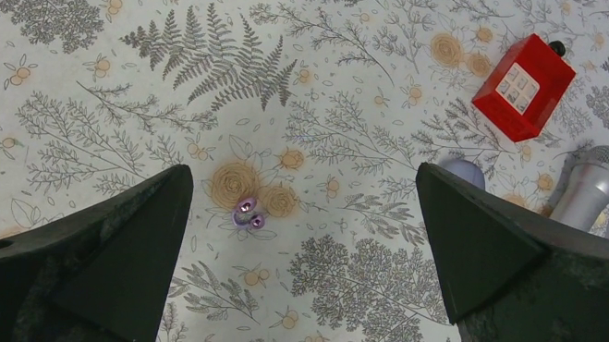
What forward advance puts the fingertips level with the silver microphone?
A: 0.066 meters
B: 0.035 meters
C: 0.123 meters
D: 0.019 meters
-> C
how far is the silver microphone off the gripper centerline, left or right?
A: left 0.282 meters
B: right 0.282 meters
-> B
Tell the distance of the fingers tips to the red box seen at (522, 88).
A: 0.583 meters
B: 0.384 meters
-> B
